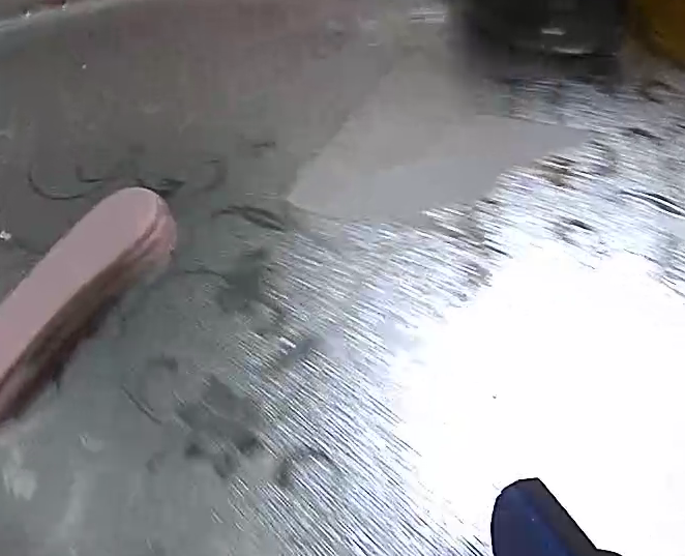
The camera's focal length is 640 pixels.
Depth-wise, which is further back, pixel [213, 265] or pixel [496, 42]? pixel [496, 42]
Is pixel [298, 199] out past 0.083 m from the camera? yes
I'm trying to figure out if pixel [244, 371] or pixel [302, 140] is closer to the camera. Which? pixel [244, 371]
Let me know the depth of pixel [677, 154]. around 0.195 m
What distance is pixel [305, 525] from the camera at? around 0.149 m
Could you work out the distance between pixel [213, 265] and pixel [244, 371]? around 0.035 m
